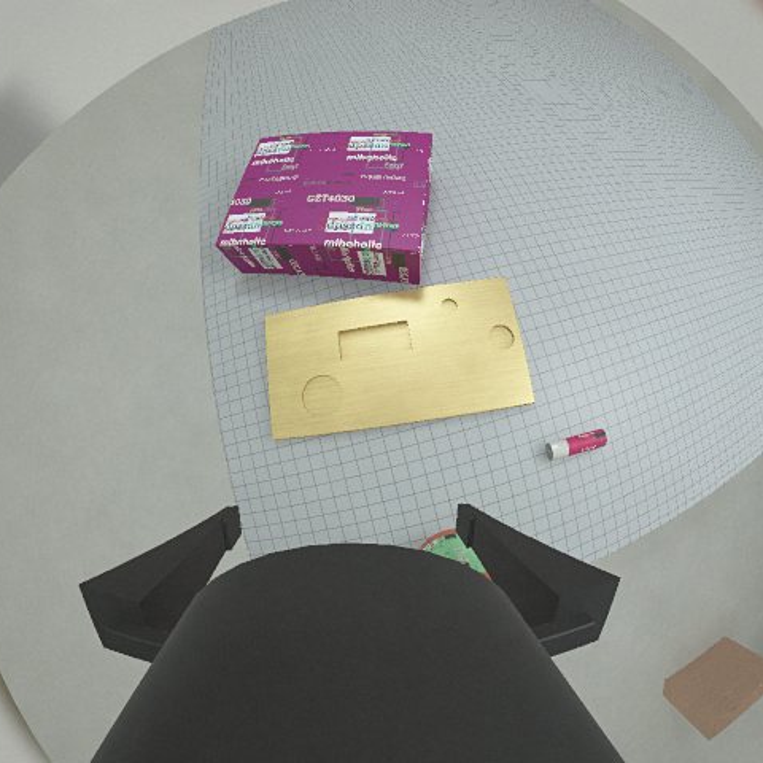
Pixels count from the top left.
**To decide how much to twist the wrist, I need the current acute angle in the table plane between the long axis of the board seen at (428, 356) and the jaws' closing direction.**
Roughly 6°

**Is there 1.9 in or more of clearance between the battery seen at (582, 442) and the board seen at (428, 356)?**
Nope

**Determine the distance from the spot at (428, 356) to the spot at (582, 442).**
Roughly 5.4 in

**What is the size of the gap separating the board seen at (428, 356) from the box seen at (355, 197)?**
Roughly 0.2 in

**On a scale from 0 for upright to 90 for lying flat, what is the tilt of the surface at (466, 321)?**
Roughly 90°

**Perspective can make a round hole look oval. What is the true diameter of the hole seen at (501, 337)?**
Roughly 0.8 in

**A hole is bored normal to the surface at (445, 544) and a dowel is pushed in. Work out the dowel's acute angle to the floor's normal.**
Roughly 90°

